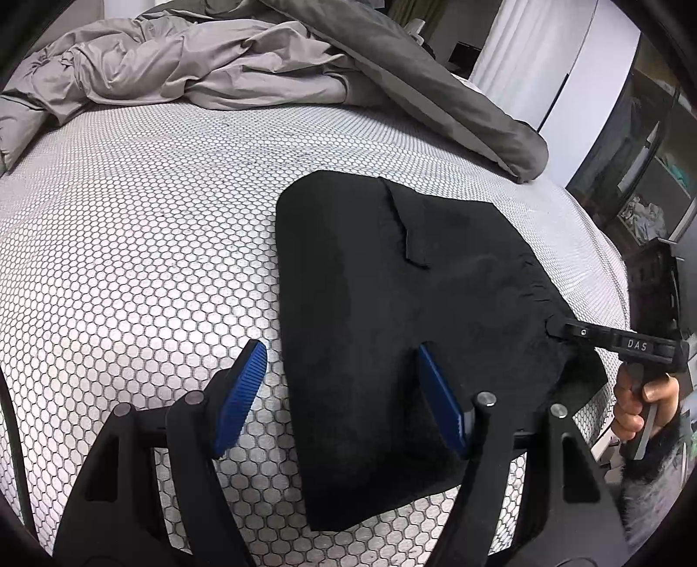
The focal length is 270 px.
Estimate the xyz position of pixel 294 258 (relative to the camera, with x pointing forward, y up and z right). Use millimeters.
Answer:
(180, 15, -32)

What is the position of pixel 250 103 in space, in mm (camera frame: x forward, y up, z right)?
(465, 377, -196)

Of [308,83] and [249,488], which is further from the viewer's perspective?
[308,83]

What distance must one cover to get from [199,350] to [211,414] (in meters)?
0.10

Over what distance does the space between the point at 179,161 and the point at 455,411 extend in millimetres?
380

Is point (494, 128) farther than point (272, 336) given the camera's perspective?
Yes

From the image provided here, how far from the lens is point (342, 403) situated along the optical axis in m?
0.12

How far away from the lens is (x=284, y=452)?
0.13 m

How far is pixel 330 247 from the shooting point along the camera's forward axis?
0.17 metres

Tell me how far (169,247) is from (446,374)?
226 millimetres

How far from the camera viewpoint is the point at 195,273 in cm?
19.1

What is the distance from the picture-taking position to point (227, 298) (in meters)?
0.18

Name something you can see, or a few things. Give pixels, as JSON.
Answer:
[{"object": "black pants", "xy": [392, 313]}, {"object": "crumpled gray blanket", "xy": [183, 65]}]

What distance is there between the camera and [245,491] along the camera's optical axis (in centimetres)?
10.7

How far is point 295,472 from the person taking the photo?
0.12 metres

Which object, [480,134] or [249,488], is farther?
[480,134]

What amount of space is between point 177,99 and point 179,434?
2.241 feet

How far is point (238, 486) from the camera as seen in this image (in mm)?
108
